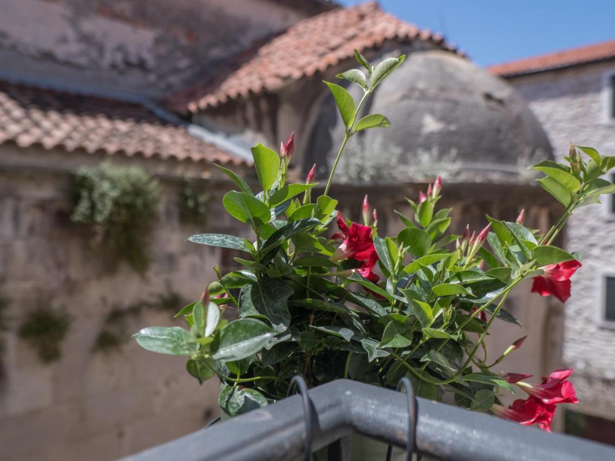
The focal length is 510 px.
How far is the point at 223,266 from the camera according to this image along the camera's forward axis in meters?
4.96

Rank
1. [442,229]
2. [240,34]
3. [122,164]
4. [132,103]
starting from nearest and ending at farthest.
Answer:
[442,229]
[122,164]
[132,103]
[240,34]

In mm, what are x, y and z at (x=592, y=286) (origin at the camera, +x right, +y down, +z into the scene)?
(7560, 1496, 13487)

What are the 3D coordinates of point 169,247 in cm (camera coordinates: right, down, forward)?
(-125, 16, 467)

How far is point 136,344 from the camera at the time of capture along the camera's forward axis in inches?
175

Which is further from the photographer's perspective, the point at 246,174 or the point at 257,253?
the point at 246,174

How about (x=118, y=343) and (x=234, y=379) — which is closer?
(x=234, y=379)

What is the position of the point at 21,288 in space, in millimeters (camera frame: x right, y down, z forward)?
(-2154, 437, 3944)

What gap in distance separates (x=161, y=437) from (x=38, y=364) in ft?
4.40

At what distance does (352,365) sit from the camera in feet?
3.08

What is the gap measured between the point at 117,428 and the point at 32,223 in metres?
1.90

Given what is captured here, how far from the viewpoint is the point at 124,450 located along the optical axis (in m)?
4.56

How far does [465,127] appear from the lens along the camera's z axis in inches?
183

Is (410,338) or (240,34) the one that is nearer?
(410,338)

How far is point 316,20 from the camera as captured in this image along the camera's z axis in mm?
7179

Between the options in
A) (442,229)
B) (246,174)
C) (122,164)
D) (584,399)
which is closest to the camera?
(442,229)

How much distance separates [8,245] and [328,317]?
3.66 m

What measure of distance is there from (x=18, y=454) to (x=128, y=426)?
0.86m

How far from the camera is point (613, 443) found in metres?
12.8

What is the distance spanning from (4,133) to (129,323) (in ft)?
5.94

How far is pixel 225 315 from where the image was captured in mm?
3217

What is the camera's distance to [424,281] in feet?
3.07

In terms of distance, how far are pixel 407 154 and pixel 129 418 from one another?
3.37 metres
